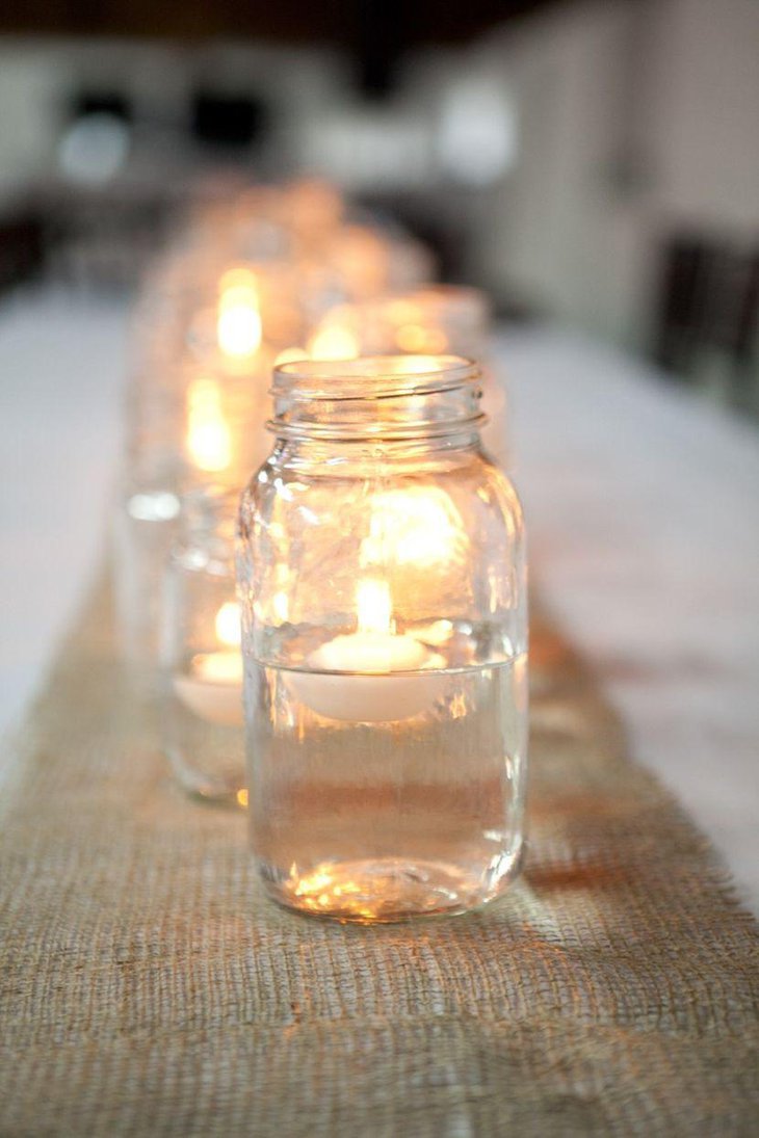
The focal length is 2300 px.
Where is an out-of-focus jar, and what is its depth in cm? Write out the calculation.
Pixel: (205, 654)
Endpoints: (203, 490), (207, 799)
Span in the image = √((207 − 203)² + (799 − 490)²) = 309 px
Physical span ≈ 11.8 cm
Depth = focal length × physical span / span in the image = 2300 × 11.8 / 309 = 87.8 cm
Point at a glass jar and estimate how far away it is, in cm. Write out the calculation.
Pixel: (384, 643)
Endpoints: (374, 361), (388, 917)
Span in the image = √((388 − 374)² + (917 − 361)²) = 556 px
Physical span ≈ 18.2 cm
Depth = focal length × physical span / span in the image = 2300 × 18.2 / 556 = 75.3 cm
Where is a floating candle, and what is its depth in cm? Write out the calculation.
Pixel: (371, 668)
Endpoints: (304, 703), (419, 642)
Span in the image = √((419 − 304)² + (703 − 642)²) = 130 px
Physical span ≈ 4.2 cm
Depth = focal length × physical span / span in the image = 2300 × 4.2 / 130 = 74.3 cm
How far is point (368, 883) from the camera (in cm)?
75.2
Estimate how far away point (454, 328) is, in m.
1.14
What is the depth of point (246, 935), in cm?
74.5
